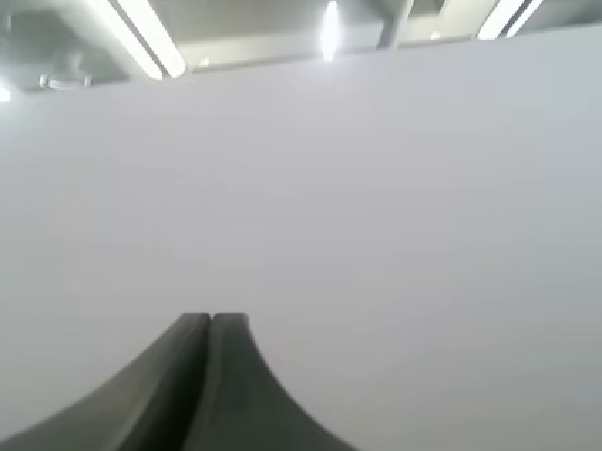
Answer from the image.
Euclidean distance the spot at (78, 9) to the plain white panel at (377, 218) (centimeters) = 265
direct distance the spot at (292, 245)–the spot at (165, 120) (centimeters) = 21
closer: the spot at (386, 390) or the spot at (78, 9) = spot at (386, 390)
